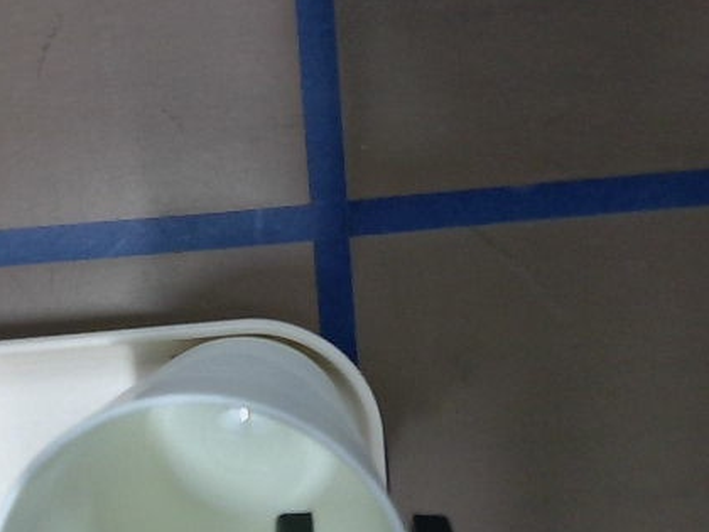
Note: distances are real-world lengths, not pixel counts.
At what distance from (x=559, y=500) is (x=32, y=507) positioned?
15.0 centimetres

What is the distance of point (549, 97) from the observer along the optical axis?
21.2 cm

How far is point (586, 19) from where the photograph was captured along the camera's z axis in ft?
0.685

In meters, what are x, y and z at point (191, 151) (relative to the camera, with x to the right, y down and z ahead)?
(-0.043, -0.030, 0.207)

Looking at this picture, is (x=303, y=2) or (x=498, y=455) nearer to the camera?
(x=303, y=2)

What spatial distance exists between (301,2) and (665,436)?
159 millimetres

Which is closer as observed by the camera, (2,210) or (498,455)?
(2,210)

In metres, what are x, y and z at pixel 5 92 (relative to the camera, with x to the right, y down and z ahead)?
(-0.091, -0.045, 0.200)

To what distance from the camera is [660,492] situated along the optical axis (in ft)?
0.765

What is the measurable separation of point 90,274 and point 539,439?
0.135m

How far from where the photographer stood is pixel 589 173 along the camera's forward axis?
216mm

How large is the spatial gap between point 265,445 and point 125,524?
0.048 meters

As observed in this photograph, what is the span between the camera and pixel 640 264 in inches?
8.71

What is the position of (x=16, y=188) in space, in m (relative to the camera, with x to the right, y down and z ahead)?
(-0.090, -0.021, 0.204)

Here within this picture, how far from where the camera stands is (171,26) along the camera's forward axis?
201mm

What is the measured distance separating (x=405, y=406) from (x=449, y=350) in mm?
20

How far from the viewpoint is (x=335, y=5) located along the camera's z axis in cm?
20.3

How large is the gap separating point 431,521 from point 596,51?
13.0 centimetres

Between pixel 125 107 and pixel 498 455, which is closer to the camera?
pixel 125 107

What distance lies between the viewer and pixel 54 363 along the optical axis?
0.695 feet

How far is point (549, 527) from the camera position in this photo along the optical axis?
0.232 meters
